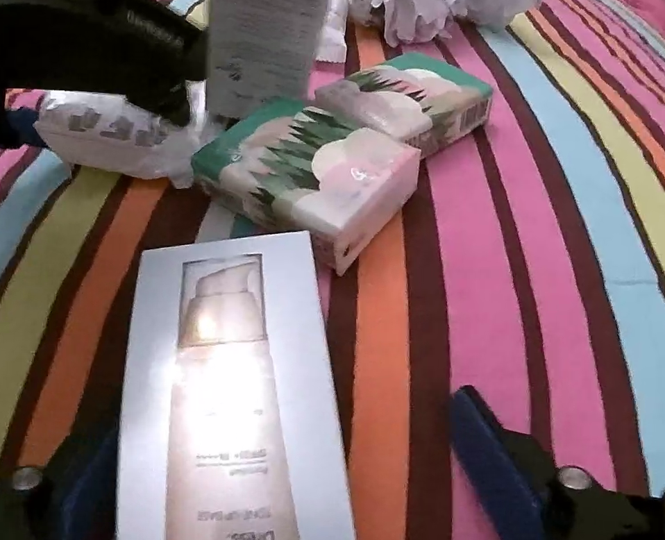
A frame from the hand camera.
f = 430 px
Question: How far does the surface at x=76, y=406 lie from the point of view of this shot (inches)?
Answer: 4.3

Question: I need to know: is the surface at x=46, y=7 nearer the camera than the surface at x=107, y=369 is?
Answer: yes

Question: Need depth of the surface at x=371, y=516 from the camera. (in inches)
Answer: 3.7

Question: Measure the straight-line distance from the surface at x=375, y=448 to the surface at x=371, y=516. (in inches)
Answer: 0.7

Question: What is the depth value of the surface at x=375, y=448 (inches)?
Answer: 4.2

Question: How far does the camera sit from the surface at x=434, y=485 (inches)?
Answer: 3.9

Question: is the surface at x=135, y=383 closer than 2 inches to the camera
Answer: no

